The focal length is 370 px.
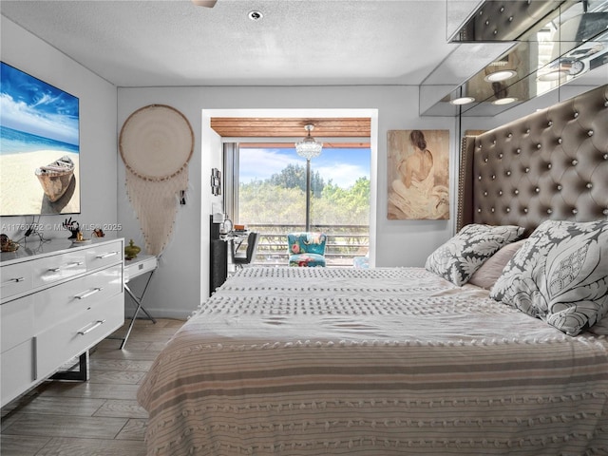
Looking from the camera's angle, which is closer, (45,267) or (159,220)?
(45,267)

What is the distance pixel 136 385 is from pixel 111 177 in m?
2.33

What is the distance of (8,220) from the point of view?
2.53 meters

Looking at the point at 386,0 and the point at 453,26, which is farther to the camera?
the point at 386,0

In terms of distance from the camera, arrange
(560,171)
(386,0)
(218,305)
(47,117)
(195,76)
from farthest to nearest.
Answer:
1. (195,76)
2. (47,117)
3. (386,0)
4. (560,171)
5. (218,305)

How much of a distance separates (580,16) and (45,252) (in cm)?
285

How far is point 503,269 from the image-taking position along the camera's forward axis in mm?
1857

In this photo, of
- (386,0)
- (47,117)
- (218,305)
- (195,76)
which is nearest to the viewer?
(218,305)

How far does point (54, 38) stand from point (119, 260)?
1.78m

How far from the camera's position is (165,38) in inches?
112

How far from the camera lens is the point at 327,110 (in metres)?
3.96

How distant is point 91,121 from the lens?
3539mm

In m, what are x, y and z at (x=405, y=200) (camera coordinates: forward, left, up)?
(3.85, -1.04, 0.28)

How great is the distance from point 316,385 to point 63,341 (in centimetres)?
184

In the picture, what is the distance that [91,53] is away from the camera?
10.3 ft

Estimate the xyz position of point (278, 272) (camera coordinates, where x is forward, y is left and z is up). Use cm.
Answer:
(242, 16, -29)

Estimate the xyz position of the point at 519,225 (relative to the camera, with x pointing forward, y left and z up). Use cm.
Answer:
(227, -131, 1)

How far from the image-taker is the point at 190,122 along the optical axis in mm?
3982

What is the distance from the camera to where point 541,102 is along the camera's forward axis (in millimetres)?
2141

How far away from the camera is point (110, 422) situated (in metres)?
2.04

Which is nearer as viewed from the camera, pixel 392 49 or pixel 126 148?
pixel 392 49

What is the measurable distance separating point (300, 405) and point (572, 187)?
5.56 ft

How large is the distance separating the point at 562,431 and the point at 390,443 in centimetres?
53
